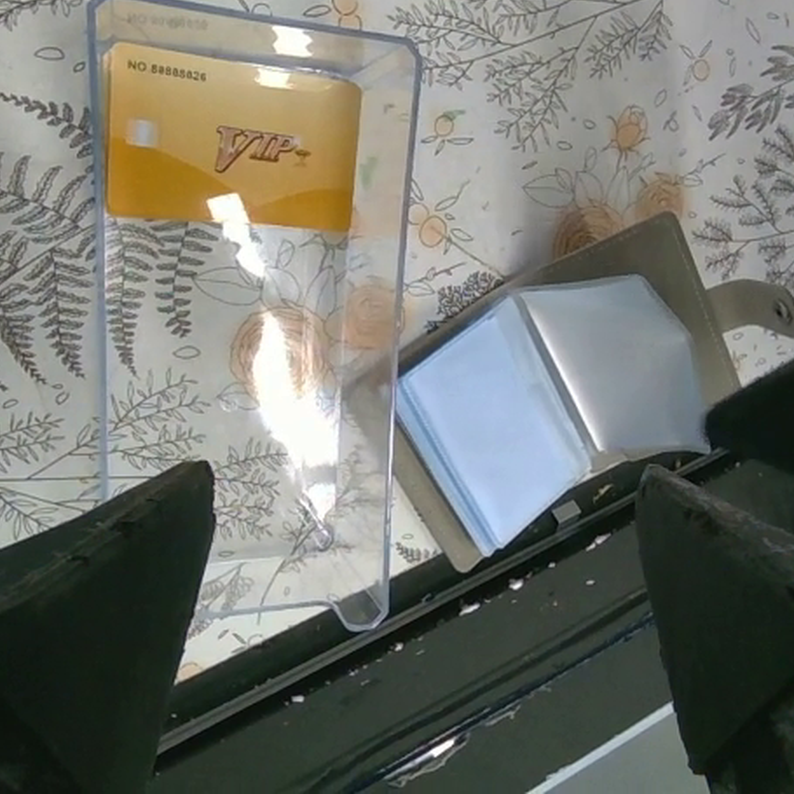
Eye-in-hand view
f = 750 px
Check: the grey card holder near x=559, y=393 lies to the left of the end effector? Nope.
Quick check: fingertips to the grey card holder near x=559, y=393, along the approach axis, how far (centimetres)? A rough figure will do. 14 cm in the pointing direction.
